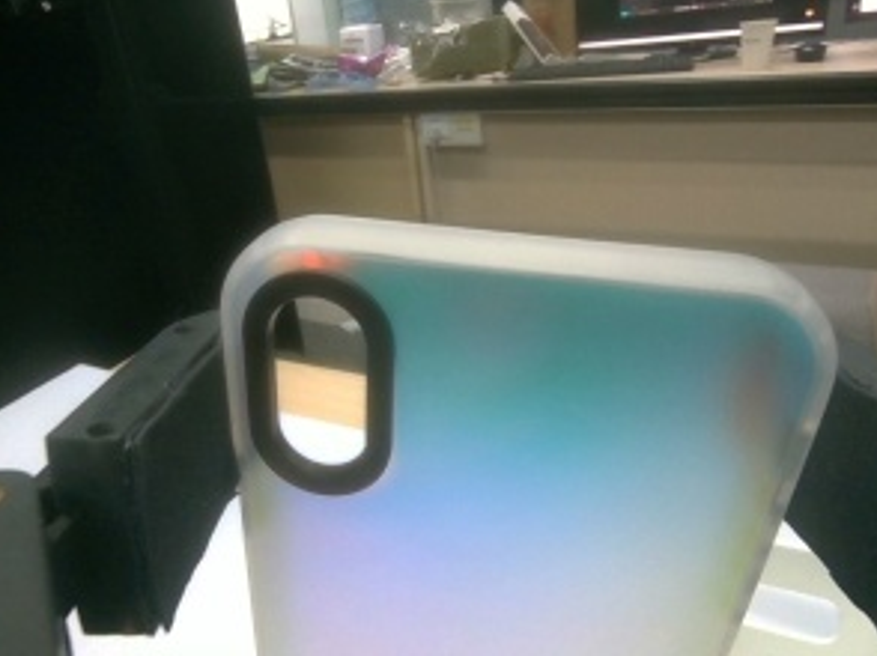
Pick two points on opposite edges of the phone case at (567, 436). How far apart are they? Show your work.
Actual size ≈ 6.8 cm
Endpoints: (234, 436), (809, 436)
Size in the image = 809 - 234 = 575 px
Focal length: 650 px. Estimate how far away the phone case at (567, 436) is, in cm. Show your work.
Depth = focal length * actual size / size in the image = 650 * 6.8 / 575 = 7.7 cm
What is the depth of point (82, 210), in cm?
140.9
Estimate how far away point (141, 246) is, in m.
1.543
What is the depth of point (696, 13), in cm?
167.8
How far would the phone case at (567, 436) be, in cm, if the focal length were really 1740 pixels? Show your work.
Depth = focal length * actual size / size in the image = 1740 * 6.8 / 575 = 20.6 cm
